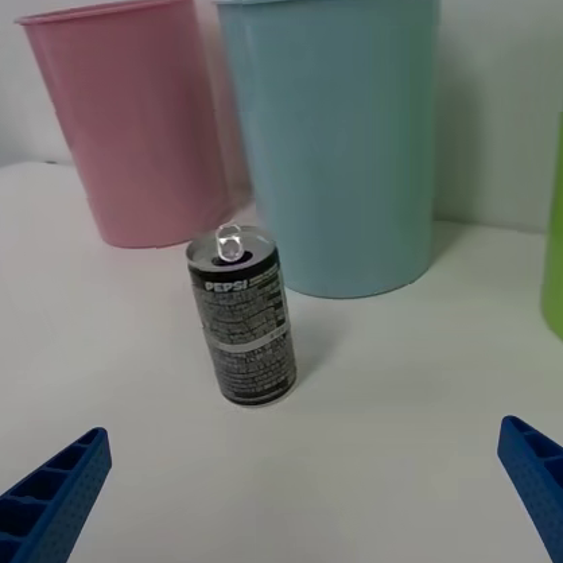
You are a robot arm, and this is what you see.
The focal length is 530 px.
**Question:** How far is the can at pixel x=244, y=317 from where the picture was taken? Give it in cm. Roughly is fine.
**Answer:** 30 centimetres.

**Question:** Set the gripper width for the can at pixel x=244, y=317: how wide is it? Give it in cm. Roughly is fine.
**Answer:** 5 centimetres.

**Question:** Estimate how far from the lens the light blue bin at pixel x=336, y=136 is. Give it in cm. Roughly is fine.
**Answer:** 36 centimetres.

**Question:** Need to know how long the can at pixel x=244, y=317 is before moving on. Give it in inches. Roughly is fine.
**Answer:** 4 inches.

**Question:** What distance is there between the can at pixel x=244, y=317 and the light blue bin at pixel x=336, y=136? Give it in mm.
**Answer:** 145 millimetres.

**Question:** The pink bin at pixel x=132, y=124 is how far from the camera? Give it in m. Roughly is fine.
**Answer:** 0.48 metres.

